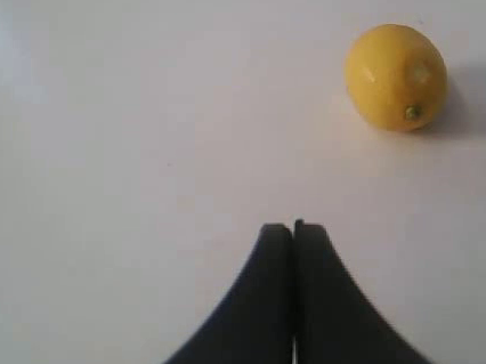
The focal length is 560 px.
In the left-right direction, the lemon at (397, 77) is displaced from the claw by 0.055 metres to the right.
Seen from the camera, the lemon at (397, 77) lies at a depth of 0.282 metres.
